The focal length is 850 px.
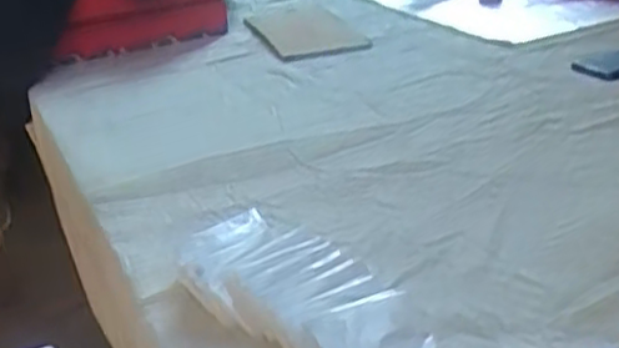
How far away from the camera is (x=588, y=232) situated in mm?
713

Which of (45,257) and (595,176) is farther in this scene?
(45,257)

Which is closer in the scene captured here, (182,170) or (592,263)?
(592,263)

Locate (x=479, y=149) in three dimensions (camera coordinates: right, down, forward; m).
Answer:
(0.167, -0.024, 0.867)

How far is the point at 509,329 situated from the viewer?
617 mm

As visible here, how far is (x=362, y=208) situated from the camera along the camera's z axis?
78.2cm

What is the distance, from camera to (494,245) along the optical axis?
706 mm

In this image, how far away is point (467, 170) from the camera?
82.5 cm

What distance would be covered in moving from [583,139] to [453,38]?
367mm

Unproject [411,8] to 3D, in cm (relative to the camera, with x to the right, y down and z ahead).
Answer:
(15.0, -24.7, 131.4)

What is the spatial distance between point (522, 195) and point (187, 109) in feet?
1.381

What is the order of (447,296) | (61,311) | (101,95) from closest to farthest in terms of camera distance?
(447,296) → (101,95) → (61,311)

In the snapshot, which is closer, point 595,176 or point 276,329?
point 276,329

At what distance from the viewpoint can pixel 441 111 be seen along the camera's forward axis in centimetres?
95.5

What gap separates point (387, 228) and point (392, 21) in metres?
0.625

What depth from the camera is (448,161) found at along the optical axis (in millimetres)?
849

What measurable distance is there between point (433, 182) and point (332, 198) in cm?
9.6

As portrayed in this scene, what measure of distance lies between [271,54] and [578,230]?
0.574m

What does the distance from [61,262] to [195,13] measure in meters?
0.600

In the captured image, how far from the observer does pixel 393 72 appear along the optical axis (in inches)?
43.26

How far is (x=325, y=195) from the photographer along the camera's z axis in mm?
811

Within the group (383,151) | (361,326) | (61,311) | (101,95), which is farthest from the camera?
(61,311)

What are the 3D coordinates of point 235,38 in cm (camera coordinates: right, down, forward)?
(-11.0, -19.9, 126.1)
